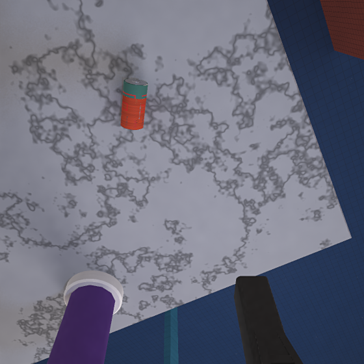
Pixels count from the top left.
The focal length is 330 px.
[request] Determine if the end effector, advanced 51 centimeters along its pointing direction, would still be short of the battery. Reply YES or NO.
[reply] NO
